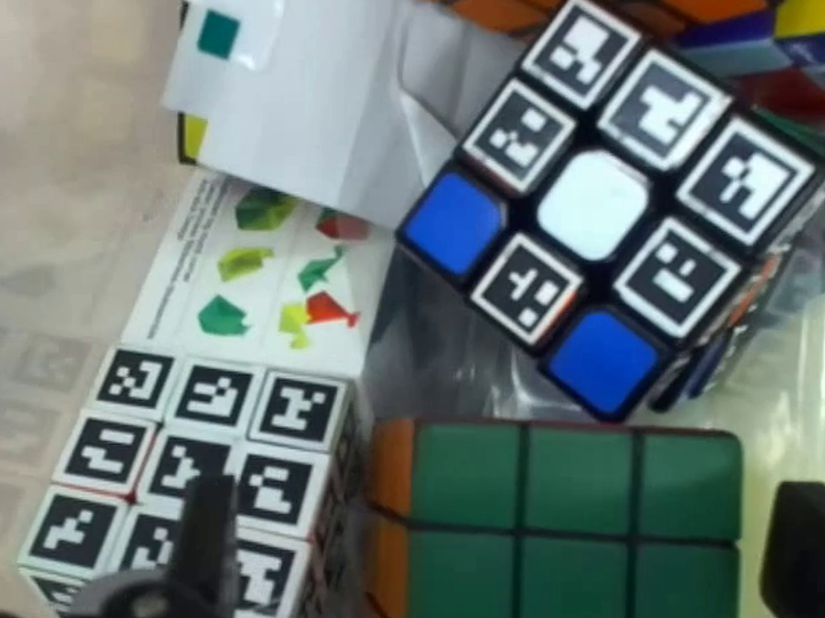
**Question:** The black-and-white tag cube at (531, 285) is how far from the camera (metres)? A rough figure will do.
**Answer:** 0.17

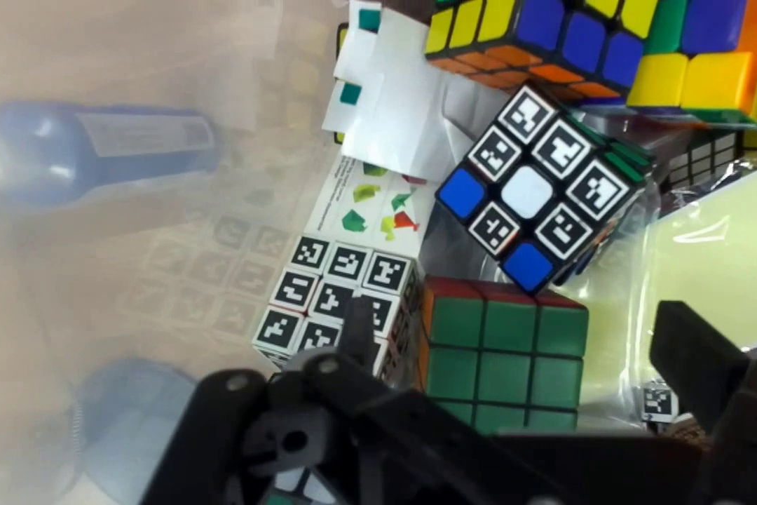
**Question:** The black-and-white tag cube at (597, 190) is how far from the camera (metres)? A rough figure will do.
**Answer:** 0.17

